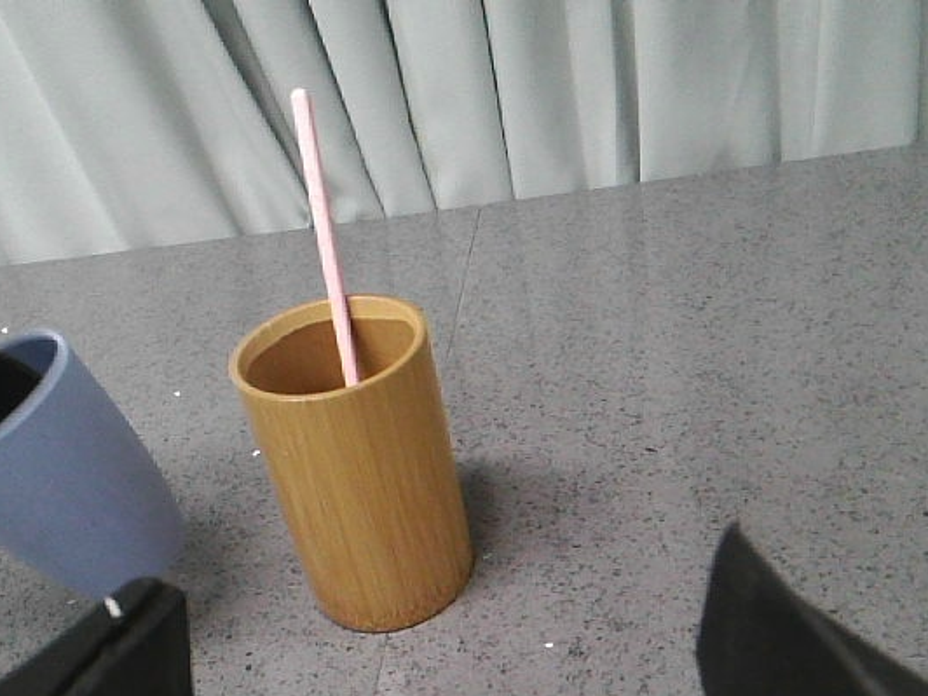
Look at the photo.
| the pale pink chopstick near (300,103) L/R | left |
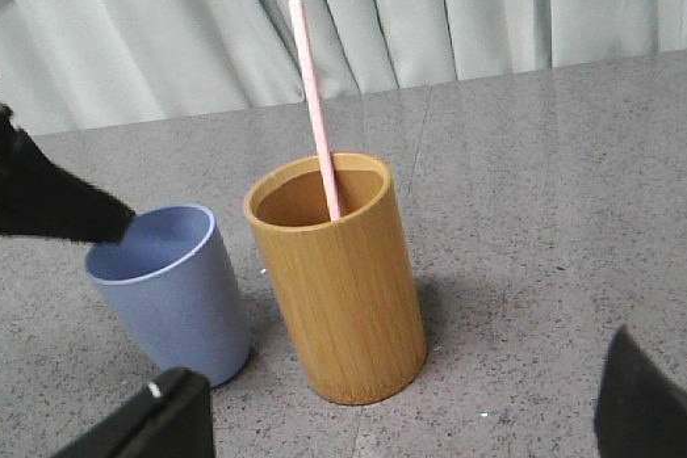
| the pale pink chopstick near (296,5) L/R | left |
